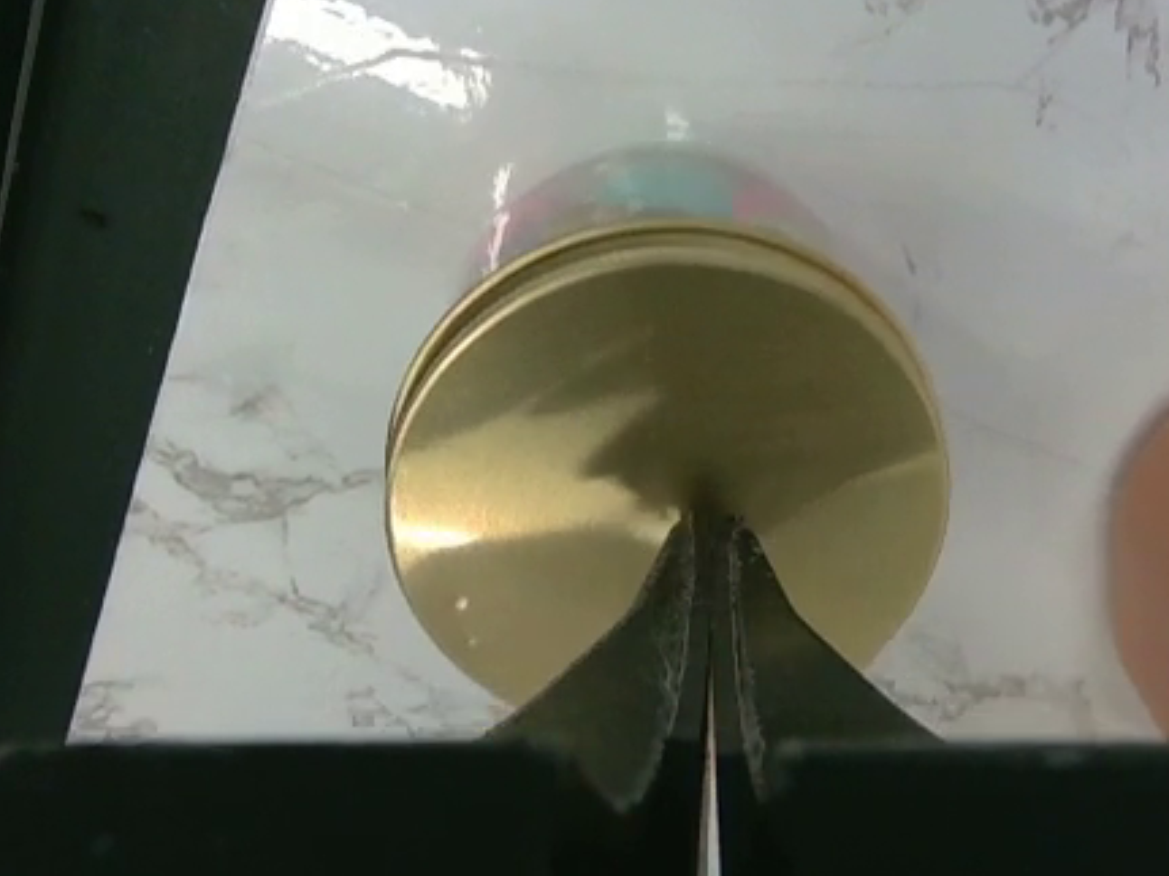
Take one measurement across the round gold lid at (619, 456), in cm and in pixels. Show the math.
Real size ~ 7.7 cm
Opposite edges: (387, 483), (939, 419)
Size in pixels = sqrt((939 - 387)**2 + (483 - 419)**2) = 556 px
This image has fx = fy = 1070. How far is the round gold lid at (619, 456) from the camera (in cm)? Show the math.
Depth = focal length * real size / size in pixels = 1070 * 7.7 / 556 = 14.8 cm
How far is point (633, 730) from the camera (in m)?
0.079
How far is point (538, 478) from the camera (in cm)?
14.6
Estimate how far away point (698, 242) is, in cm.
13.7
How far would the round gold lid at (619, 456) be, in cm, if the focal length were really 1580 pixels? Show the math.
Depth = focal length * real size / size in pixels = 1580 * 7.7 / 556 = 21.9 cm
